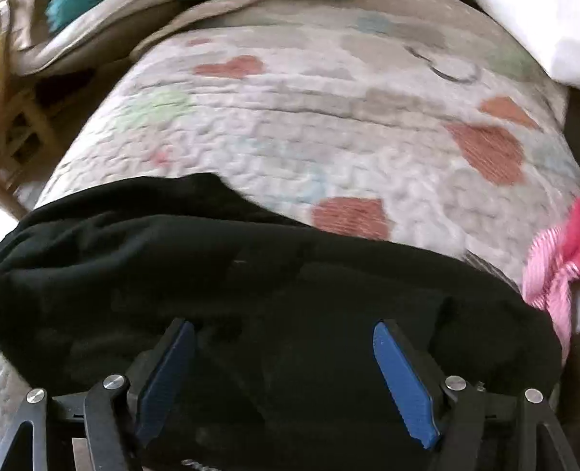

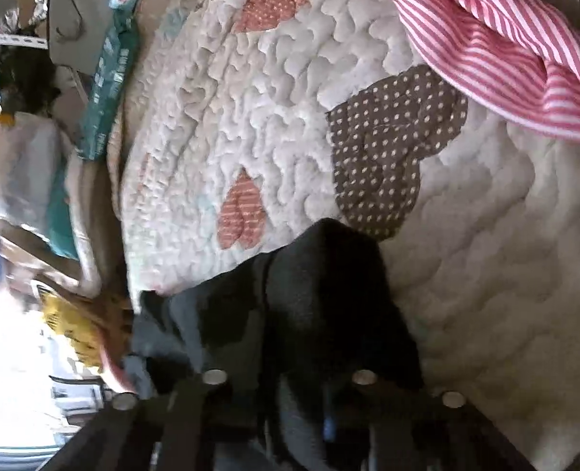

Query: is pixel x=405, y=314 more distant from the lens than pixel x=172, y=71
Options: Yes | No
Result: No
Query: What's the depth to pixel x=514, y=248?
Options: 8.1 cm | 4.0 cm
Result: 8.1 cm
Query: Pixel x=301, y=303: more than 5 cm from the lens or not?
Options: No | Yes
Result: Yes
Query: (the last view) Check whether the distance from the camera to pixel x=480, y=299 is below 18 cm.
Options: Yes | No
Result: Yes
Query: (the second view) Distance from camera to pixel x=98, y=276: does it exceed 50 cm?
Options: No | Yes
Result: Yes
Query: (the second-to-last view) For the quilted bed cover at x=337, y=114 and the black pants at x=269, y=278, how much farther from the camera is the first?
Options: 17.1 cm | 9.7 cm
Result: 9.7 cm
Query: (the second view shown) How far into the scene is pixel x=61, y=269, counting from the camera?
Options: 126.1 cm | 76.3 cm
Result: 76.3 cm
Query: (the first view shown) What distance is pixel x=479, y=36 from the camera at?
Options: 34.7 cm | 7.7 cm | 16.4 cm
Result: 34.7 cm
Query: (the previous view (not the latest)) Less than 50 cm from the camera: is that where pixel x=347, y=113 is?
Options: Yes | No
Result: Yes
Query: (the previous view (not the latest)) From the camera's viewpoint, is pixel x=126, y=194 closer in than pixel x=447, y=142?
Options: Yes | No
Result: Yes
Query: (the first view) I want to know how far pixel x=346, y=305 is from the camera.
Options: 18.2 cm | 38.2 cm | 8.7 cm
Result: 18.2 cm
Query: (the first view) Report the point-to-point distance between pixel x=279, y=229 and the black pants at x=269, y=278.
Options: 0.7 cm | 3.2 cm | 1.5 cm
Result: 3.2 cm
